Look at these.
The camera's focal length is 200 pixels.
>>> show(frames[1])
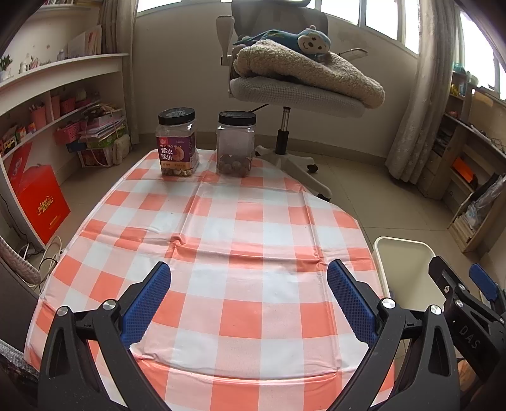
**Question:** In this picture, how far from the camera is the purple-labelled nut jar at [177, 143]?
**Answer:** The purple-labelled nut jar at [177, 143] sits about 424 mm away.

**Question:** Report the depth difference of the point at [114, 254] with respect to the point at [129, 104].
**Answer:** Estimated -728 mm.

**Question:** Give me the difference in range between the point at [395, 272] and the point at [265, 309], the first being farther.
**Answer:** About 157 mm further away.

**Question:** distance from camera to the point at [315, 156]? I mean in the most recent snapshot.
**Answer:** It's 1316 mm away.

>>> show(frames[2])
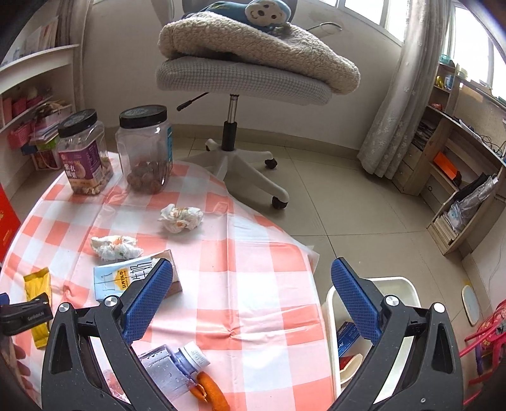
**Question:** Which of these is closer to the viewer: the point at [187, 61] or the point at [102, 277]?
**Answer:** The point at [102, 277], it seems.

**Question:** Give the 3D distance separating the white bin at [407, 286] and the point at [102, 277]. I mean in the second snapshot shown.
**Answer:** 519 mm or so.

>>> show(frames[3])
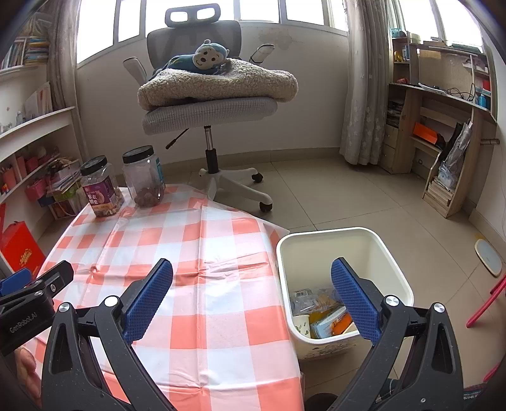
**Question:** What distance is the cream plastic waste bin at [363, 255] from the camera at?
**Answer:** Depth: 379 mm.

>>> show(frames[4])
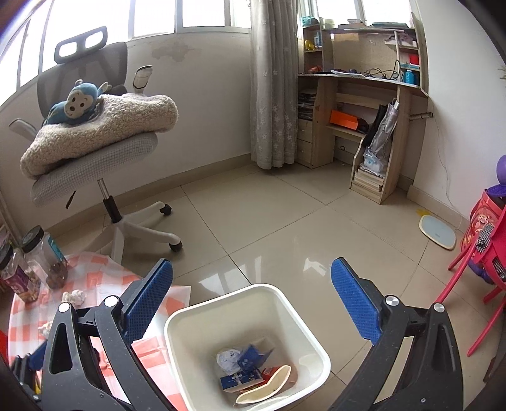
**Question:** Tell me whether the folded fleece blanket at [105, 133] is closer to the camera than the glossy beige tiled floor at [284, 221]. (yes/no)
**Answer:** Yes.

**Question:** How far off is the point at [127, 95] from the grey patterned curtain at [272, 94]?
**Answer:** 861 mm or so.

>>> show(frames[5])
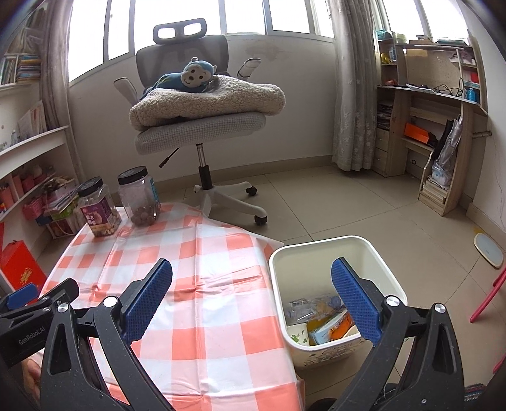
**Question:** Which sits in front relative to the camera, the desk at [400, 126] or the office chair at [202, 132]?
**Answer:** The office chair is closest.

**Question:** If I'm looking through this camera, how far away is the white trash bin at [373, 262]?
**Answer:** I'd say 338 mm.

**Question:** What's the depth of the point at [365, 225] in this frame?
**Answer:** About 829 mm.

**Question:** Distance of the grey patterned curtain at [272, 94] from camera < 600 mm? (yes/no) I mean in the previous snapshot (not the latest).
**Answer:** No.

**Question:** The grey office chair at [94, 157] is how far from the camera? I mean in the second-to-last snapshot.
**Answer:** About 379 mm.

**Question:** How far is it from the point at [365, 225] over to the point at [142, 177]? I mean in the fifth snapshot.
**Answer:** Roughly 931 mm.

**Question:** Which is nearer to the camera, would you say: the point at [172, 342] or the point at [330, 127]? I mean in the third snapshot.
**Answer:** I'd say the point at [172, 342].

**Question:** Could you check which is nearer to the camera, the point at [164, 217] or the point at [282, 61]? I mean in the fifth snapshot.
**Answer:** It looks like the point at [164, 217] is nearer.

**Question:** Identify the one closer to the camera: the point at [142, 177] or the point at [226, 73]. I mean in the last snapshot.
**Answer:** That's the point at [142, 177].

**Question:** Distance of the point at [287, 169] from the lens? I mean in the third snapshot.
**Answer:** Depth: 1307 mm.

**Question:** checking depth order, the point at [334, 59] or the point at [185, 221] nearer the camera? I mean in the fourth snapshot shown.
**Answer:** The point at [185, 221] is closer to the camera.

